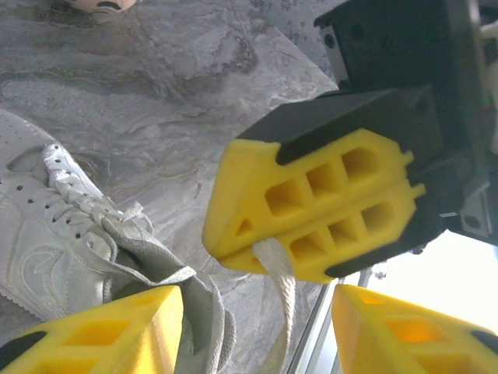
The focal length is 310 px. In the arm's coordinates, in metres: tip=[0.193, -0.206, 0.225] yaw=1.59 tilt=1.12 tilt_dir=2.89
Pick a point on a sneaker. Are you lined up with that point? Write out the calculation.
Sneaker: at (47, 234)
Going straight down, the gripper lands at: (135, 360)
Offset right in the picture: about -0.083 m
Offset up in the picture: about 0.064 m
Picture right, in the arm's axes = (cos(yaw), sin(yaw)) = (cos(1.59), sin(1.59)) = (-0.019, 1.000)
Picture up, in the arm's axes = (-sin(yaw), cos(yaw)) = (-1.000, -0.019)
Move = offset right * picture right + offset up * picture up = -0.083 * (-0.019, 1.000) + 0.064 * (-1.000, -0.019) = (-0.062, -0.084) m
Goal = tip + move = (0.193, -0.206) + (-0.062, -0.084) = (0.131, -0.290) m
Distance to move = sqrt((-0.062)^2 + (-0.084)^2) = 0.104 m
Lined up (within 0.02 m)? 0.104 >= 0.02, so no
